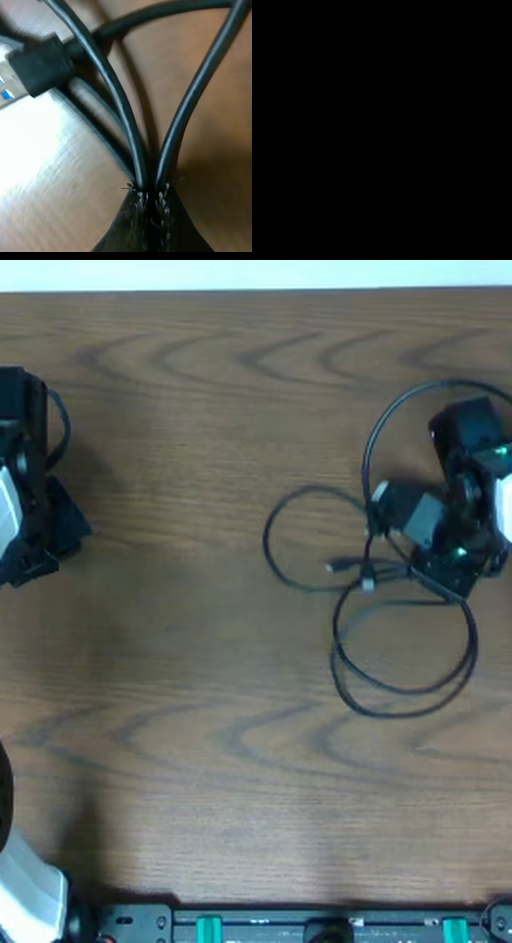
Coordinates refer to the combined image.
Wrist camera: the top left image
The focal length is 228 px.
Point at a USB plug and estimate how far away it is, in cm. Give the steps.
Position in the image: (2, 87)
Edge pixels: (12, 52), (32, 96)
Size in pixels = sqrt((32 - 12)^2 + (96 - 52)^2) = 48 px
Actual size ≈ 1.7 cm
Distance = focal length * actual size / size in pixels = 228 * 1.7 / 48 = 8.1 cm
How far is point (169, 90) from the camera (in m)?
0.086
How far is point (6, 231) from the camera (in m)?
0.110
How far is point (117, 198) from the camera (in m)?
0.101
